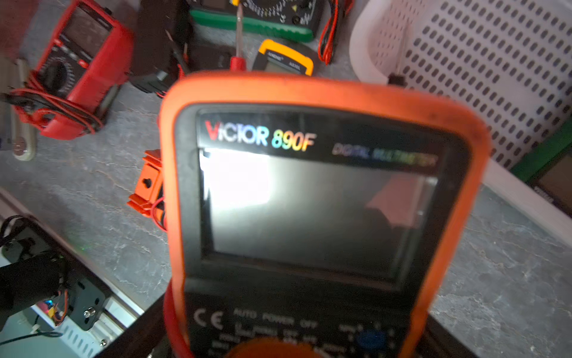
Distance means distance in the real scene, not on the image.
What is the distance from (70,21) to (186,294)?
38.7cm

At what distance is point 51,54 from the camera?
10.24 inches

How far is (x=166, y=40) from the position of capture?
0.238 meters

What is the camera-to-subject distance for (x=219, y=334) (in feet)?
0.209

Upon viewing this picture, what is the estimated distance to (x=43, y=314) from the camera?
29.7 cm

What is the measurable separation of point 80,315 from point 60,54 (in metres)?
0.351

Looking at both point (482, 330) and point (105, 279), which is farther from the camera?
point (105, 279)

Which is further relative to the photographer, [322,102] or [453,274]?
[453,274]

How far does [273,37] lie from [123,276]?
39.9 cm

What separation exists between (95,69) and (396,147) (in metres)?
0.361

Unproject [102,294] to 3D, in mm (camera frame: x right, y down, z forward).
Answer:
(-274, 169, 305)

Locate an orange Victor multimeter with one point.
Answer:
(309, 201)

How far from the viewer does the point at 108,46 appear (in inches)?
10.07

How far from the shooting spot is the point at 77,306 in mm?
309

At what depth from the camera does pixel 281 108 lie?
48mm

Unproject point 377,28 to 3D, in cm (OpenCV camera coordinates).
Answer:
(7.9, -11.4, 16.7)

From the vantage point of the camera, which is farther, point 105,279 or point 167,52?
point 105,279

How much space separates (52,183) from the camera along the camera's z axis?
1.075ft
